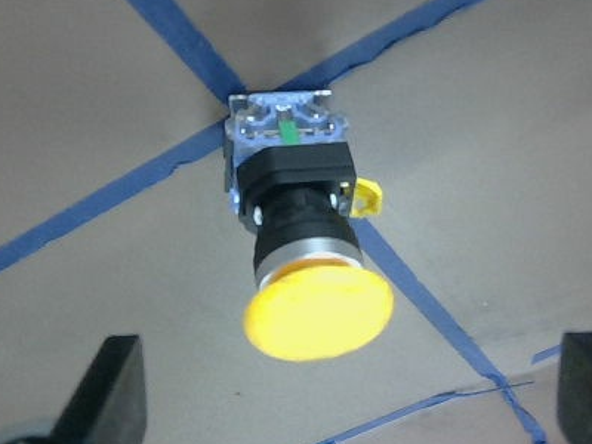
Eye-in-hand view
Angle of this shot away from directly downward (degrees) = 51
